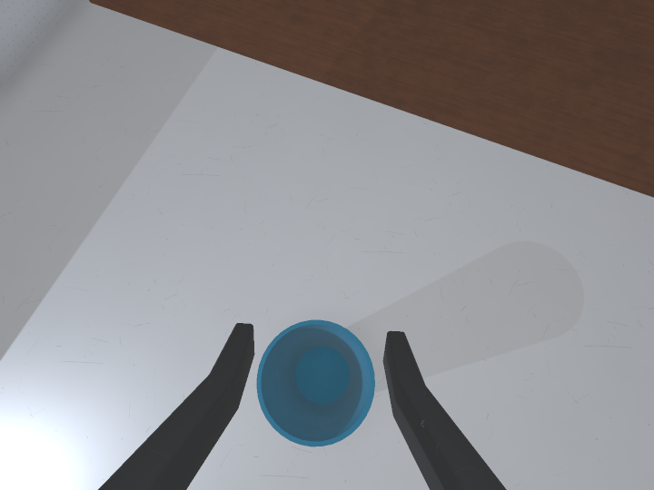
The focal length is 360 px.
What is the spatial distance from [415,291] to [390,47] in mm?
1214

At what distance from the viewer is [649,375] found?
0.312 m

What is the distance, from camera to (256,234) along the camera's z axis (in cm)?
36.9

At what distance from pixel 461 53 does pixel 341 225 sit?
119.9 cm

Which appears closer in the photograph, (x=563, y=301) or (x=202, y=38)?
(x=563, y=301)

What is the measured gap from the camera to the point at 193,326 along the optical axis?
343mm

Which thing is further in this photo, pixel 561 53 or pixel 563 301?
pixel 561 53

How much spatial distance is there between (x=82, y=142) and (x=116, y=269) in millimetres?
168

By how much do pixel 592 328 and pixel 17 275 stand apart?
566 mm

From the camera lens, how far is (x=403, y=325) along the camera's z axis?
0.334m

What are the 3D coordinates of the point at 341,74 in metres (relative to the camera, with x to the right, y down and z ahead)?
(0.050, -0.601, 1.254)

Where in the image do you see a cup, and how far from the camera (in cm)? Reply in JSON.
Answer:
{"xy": [315, 383], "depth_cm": 31.8}

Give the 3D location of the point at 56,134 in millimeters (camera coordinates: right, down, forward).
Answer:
(-318, -130, 419)

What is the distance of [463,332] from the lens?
1.082 ft

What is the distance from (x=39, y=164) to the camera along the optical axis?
407 mm

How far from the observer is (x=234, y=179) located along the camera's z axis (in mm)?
390

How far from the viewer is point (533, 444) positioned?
30.0 cm

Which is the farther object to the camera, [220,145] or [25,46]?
[25,46]
